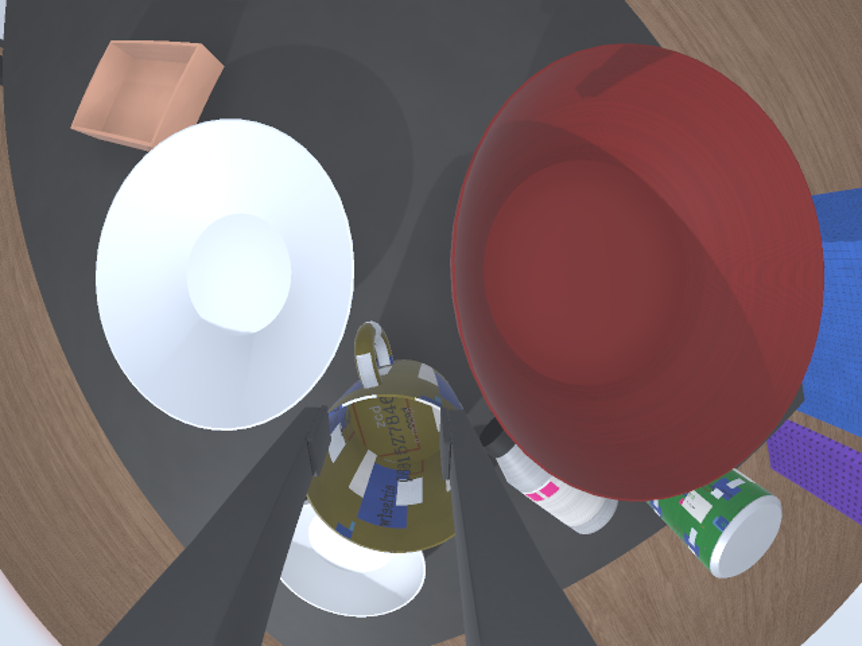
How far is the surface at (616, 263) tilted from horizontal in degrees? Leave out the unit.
0
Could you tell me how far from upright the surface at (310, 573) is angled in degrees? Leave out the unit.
42
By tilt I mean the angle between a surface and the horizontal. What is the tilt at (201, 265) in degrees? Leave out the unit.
0
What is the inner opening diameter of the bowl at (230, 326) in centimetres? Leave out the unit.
19.7
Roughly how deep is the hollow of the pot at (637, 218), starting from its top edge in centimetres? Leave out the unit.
11.8
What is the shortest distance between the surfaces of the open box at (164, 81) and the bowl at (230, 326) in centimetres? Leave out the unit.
1.9
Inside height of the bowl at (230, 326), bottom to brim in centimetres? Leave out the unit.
5.0
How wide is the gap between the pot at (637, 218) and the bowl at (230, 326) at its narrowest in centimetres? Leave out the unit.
5.6
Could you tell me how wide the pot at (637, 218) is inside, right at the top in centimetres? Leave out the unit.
22.1
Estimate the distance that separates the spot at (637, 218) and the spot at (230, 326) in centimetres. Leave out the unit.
31.3
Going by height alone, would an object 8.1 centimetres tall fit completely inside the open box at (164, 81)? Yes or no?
No.
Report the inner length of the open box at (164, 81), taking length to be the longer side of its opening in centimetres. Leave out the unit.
11.4
